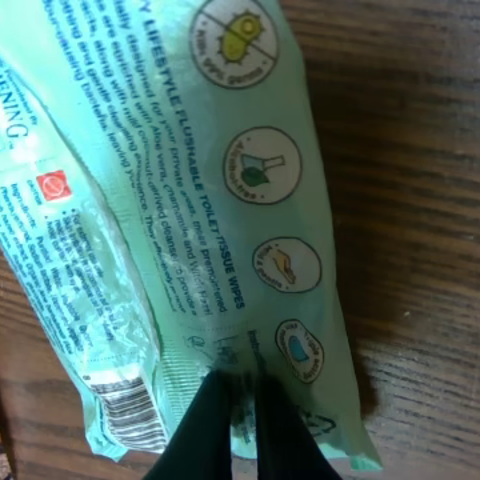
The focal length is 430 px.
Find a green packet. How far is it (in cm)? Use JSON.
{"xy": [122, 104], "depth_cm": 6.9}
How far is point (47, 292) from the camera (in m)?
0.089
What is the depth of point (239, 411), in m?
0.093
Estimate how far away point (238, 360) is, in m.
0.088
